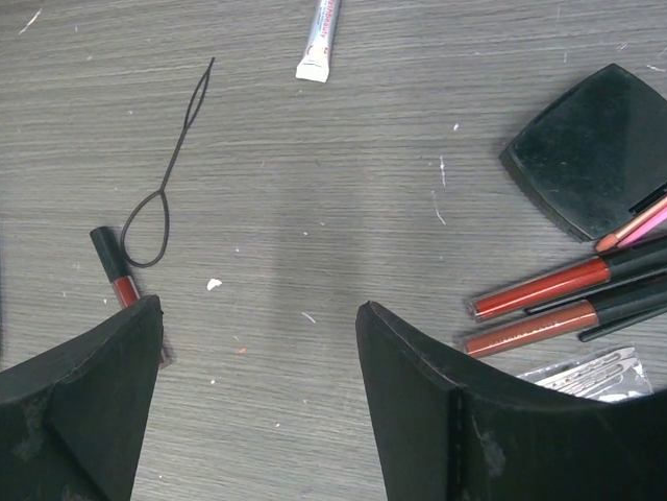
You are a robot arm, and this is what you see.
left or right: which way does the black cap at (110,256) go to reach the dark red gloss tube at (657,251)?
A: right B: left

A

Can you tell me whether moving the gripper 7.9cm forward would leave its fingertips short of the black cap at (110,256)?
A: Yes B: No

A

